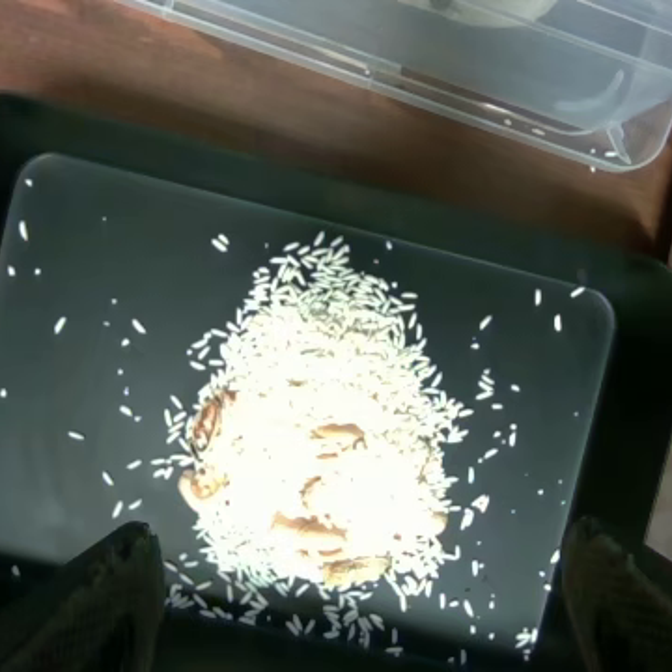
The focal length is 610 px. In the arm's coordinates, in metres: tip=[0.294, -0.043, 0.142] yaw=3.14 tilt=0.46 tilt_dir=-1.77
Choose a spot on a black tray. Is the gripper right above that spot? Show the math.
Black tray: at (126, 195)
Spot straight below the gripper: (319, 419)
Gap right in the image ≈ -0.076 m
Gap up in the image ≈ 0.087 m
Image right, in the arm's axes = (cos(yaw), sin(yaw)) = (cos(3.14), sin(3.14)) = (-1.000, 0.002)
Image up, in the arm's axes = (-sin(yaw), cos(yaw)) = (-0.002, -1.000)
Move = gap right × image right + gap up × image up = -0.076 × (-1.000, 0.002) + 0.087 × (-0.002, -1.000) = (0.076, -0.087) m
Goal = tip + move = (0.294, -0.043) + (0.076, -0.087) = (0.370, -0.130) m
Length of the move = √(0.076² + (-0.087)²) = 0.116 m
Lined up (within 0.02 m)? 0.116 ≥ 0.02, so no
